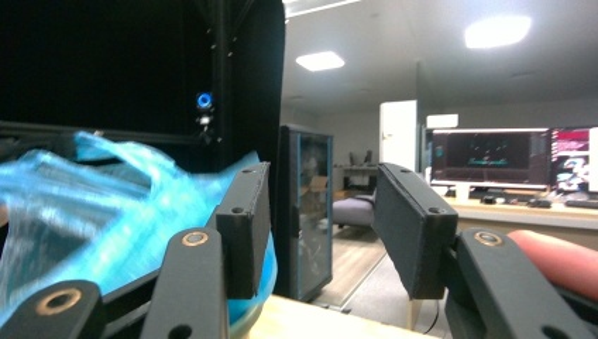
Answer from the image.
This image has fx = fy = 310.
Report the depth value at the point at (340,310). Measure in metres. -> Roughly 1.926 metres.
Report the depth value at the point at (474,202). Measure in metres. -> Roughly 1.589 metres.
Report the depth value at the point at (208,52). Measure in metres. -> Roughly 1.687 metres.
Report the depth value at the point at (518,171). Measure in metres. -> Roughly 1.802 metres.
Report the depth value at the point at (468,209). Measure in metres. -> Roughly 1.500 metres.
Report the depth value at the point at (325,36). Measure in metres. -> Roughly 4.177 metres.
